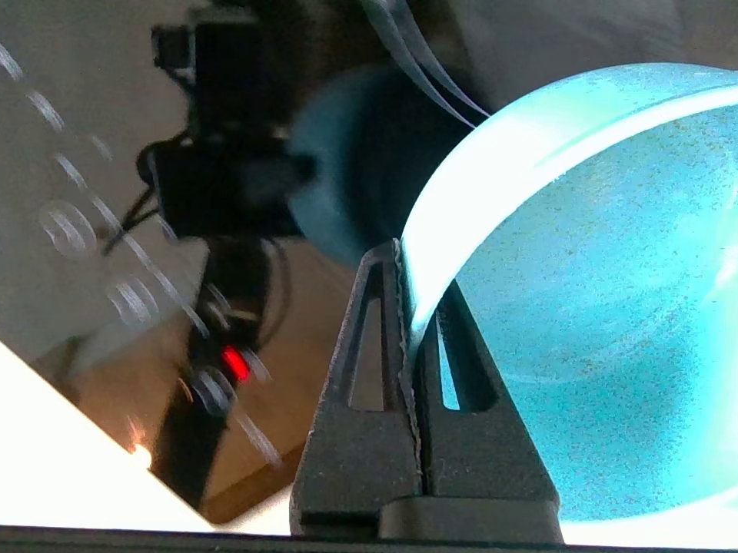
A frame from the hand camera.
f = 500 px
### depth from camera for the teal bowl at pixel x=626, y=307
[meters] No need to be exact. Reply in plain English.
About 0.17 m from the camera.

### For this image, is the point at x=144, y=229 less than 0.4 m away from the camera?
yes

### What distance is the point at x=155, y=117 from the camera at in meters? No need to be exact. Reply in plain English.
Looks like 0.15 m.

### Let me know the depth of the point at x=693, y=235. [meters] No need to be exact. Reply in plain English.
Somewhere near 0.15 m.

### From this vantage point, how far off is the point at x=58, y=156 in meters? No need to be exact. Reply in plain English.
Roughly 0.15 m.

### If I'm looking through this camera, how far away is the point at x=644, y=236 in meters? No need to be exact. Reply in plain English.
Roughly 0.16 m from the viewpoint.

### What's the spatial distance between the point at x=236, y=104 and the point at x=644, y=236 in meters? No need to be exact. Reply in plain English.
0.13 m

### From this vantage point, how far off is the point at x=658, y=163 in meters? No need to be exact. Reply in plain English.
Its depth is about 0.14 m.

